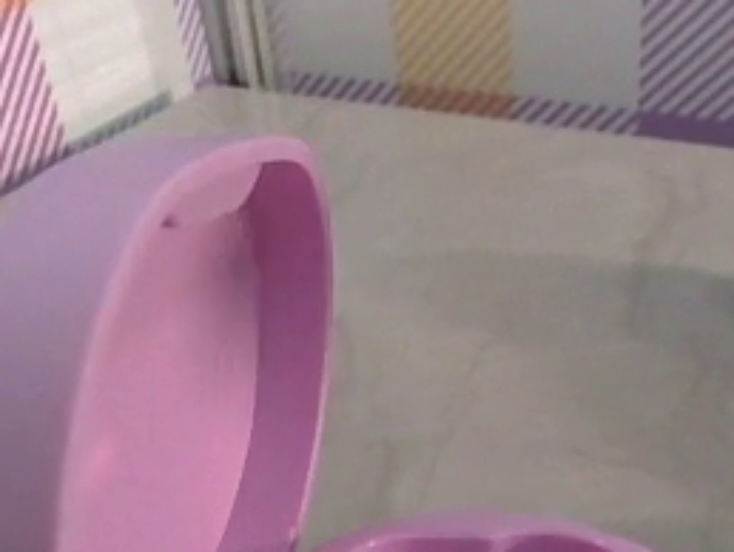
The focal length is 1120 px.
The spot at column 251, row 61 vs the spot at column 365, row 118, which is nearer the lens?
The spot at column 365, row 118
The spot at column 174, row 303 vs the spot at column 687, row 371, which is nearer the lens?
The spot at column 174, row 303
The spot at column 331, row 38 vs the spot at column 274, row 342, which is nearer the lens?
The spot at column 274, row 342
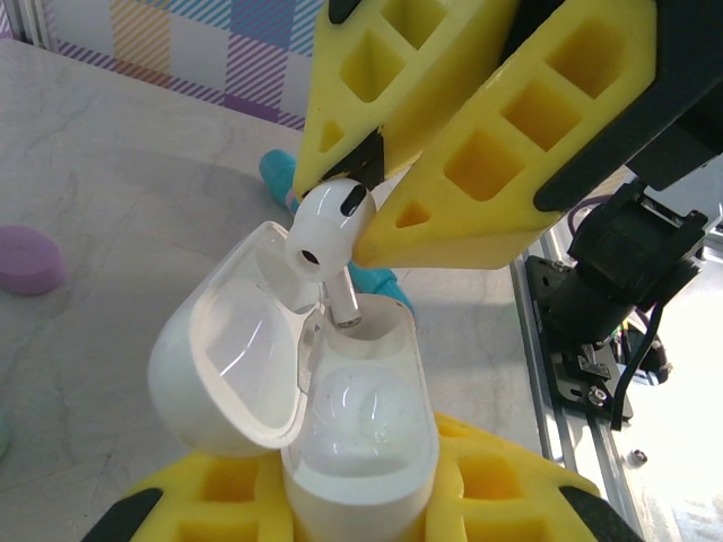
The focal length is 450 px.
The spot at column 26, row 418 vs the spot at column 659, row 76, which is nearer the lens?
The spot at column 659, row 76
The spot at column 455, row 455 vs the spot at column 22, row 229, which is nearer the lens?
The spot at column 455, row 455
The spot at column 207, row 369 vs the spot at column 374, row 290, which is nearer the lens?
The spot at column 207, row 369
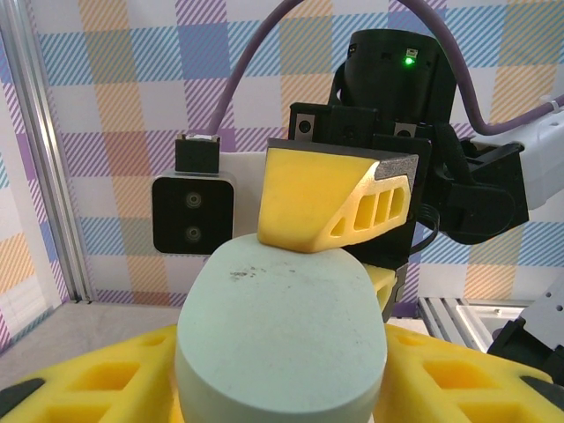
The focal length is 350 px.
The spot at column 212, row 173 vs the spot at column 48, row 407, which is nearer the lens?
The spot at column 48, row 407
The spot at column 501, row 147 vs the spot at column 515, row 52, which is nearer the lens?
The spot at column 501, row 147
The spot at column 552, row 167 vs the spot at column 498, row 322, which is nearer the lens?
The spot at column 552, row 167
